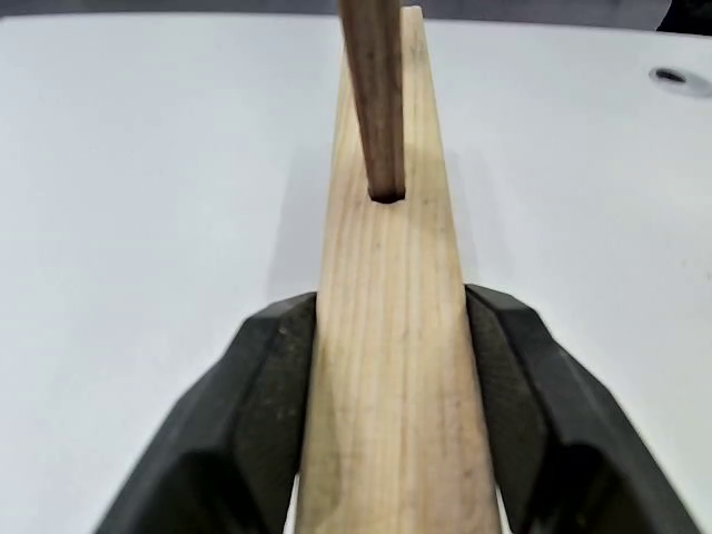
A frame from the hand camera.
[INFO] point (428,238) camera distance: 4 in
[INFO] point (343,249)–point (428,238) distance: 1 in
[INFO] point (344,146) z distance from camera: 5 in
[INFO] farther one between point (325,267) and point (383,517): point (325,267)
